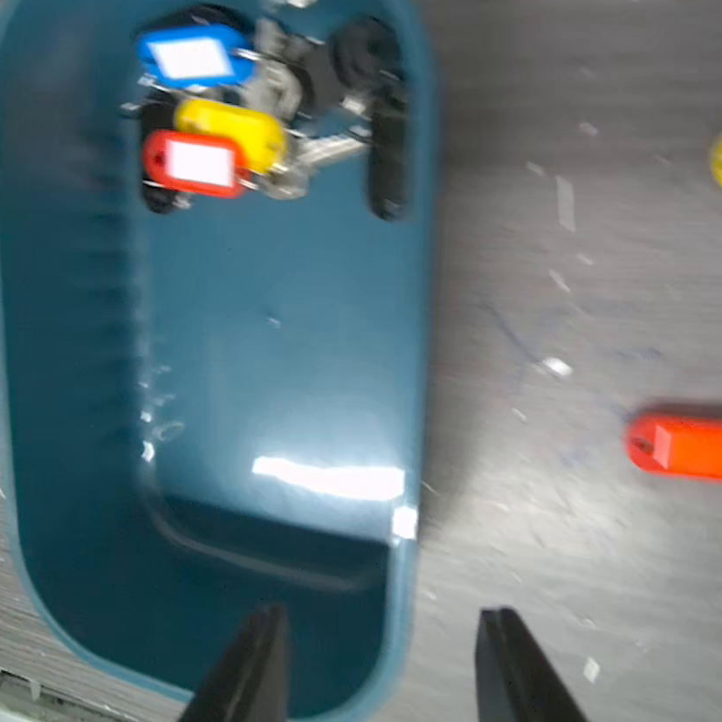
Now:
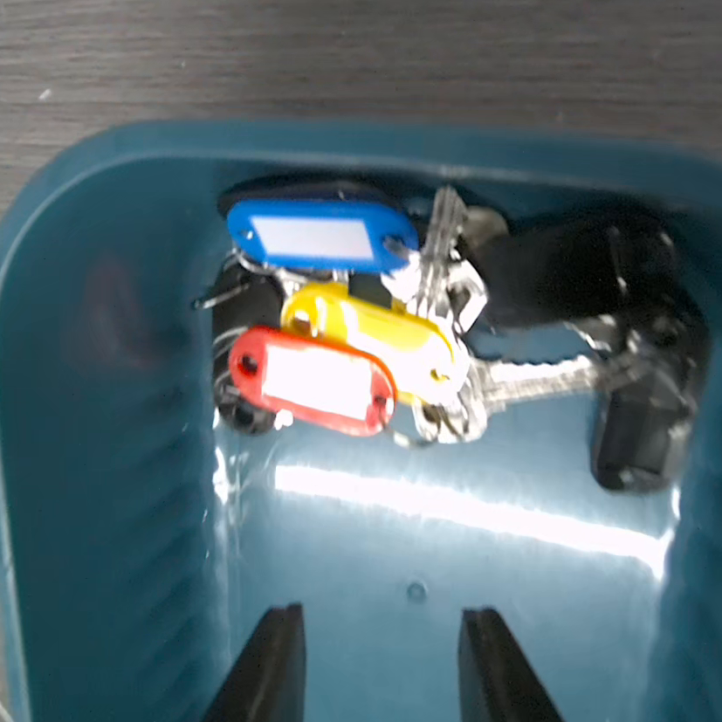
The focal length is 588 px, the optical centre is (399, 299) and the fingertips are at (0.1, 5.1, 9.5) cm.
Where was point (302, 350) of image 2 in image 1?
[190, 142]
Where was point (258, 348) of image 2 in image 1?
[164, 145]
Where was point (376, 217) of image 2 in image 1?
[225, 35]
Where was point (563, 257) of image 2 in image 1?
[337, 54]
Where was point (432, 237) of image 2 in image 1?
[258, 42]
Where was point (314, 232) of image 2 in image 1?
[190, 52]
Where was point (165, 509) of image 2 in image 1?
[106, 267]
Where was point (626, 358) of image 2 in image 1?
[379, 120]
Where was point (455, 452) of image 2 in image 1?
[288, 208]
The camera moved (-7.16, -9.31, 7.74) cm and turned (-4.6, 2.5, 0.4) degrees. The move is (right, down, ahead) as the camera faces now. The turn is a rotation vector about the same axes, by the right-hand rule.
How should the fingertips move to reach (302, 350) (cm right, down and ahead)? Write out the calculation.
In image 1: (190, 142)
Lens distortion: small, but non-square pixels can throw off triangulation
Depth by eye ≈ 14.5 cm
Right of the camera = (x − centre x) × depth ÷ focal length = (302 − 399) × 14.5 ÷ 588 = -2.4 cm
Down from the camera = (y − centre y) × depth ÷ focal length = (350 − 299) × 14.5 ÷ 588 = 1.3 cm
Offset = (right, down, depth) − fingertips = (-2.4, 1.3, 14.5) − (0.1, 5.1, 9.5) = (-2.5, -3.8, 5.0) cm
Would the fingertips close on that exact spot? no
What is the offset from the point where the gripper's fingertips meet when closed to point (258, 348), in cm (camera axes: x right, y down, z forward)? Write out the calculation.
In image 1: (164, 145)
Lens distortion: small, but non-square pixels can throw off triangulation
Depth by eye ≈ 14.9 cm
Right of the camera = (x − centre x) × depth ÷ focal length = (258 − 399) × 14.9 ÷ 588 = -3.6 cm
Down from the camera = (y − centre y) × depth ÷ focal length = (348 − 299) × 14.9 ÷ 588 = 1.2 cm
Offset = (right, down, depth) − fingertips = (-3.6, 1.2, 14.9) − (0.1, 5.1, 9.5) = (-3.7, -3.9, 5.4) cm
Would the fingertips close on that exact spot? no
